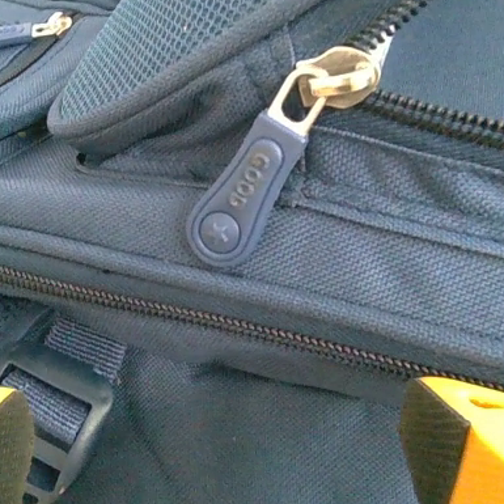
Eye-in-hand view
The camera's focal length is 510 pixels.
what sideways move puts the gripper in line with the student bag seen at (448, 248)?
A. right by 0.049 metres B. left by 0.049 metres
A

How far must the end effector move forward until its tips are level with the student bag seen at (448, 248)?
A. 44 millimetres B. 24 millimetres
B

